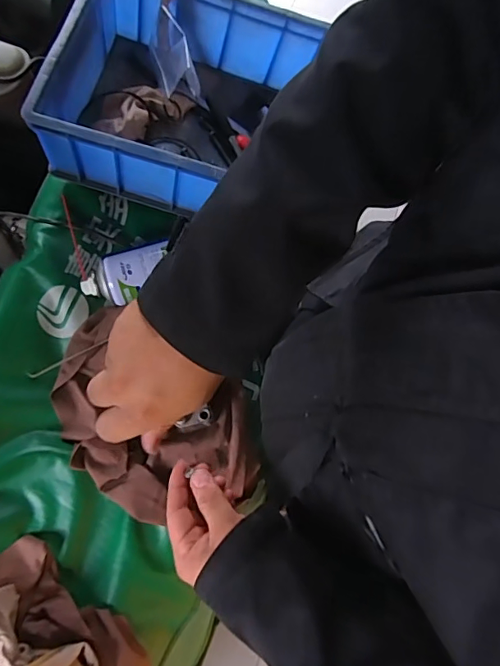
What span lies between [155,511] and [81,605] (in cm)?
11.7

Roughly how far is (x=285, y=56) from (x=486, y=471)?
0.578 metres

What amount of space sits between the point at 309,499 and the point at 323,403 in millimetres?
81

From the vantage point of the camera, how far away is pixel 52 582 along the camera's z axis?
517 mm

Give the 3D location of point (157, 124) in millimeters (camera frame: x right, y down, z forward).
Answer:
(-125, -281, 606)

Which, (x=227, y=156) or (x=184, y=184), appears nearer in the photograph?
(x=184, y=184)

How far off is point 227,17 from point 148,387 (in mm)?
515

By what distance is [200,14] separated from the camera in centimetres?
57.2

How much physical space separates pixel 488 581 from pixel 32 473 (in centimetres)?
46.2

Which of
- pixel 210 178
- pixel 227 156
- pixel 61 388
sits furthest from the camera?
pixel 227 156

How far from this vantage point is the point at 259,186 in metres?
0.271

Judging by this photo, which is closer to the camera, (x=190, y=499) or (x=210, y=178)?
(x=190, y=499)

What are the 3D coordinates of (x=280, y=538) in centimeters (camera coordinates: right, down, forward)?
(2.2, 16.1, 40.7)

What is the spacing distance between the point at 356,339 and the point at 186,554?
23.4 cm

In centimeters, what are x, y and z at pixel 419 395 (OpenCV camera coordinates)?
(8.5, 3.0, 25.6)

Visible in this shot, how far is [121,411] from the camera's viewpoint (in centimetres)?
31.0

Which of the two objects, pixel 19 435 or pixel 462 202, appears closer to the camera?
pixel 462 202

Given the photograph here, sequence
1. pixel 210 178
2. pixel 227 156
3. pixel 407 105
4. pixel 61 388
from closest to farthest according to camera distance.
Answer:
1. pixel 407 105
2. pixel 210 178
3. pixel 61 388
4. pixel 227 156

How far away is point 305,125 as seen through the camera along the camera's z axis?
0.269m

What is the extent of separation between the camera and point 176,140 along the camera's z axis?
2.015 feet

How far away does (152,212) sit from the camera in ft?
2.056

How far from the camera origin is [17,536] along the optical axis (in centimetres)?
52.2

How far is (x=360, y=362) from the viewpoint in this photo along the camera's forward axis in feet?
1.023
